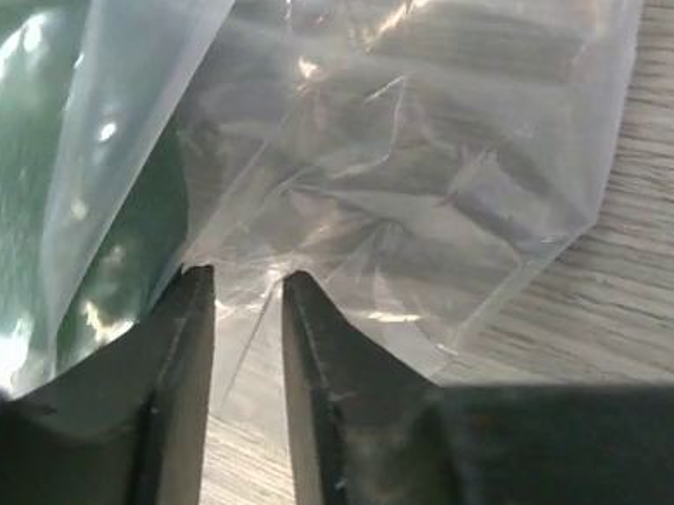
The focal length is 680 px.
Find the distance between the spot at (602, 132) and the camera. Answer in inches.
5.0 inches
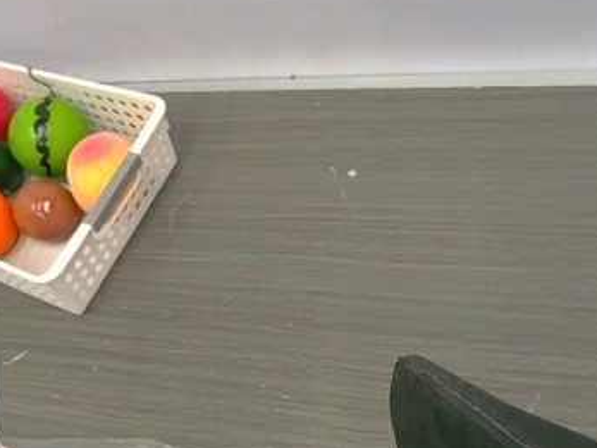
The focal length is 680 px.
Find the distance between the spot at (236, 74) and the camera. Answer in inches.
29.9 inches
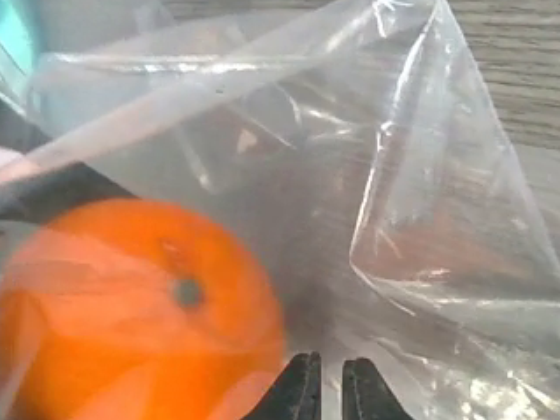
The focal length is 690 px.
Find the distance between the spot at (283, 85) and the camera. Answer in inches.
7.7 inches
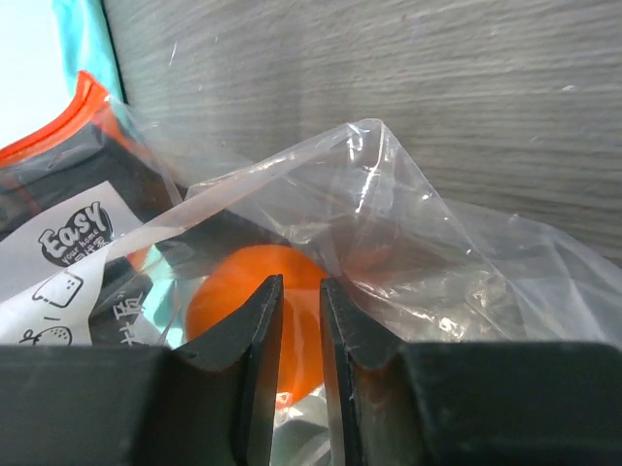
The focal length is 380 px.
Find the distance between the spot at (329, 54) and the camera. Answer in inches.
7.1 inches
